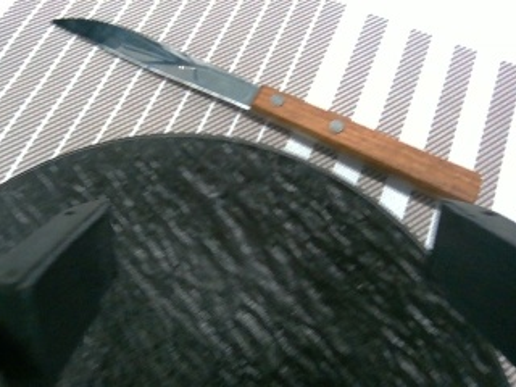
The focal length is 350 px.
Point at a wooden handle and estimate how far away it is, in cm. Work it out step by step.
Pixel: (445, 181)
Edges: (255, 99), (478, 194)
Size in pixels = sqrt((478 - 255)**2 + (194 - 99)**2) = 242 px
Actual size ~ 9.5 cm
Distance = focal length * actual size / size in pixels = 350 * 9.5 / 242 = 13.7 cm
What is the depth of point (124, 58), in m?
0.163
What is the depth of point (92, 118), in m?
0.154
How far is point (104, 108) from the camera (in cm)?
15.5
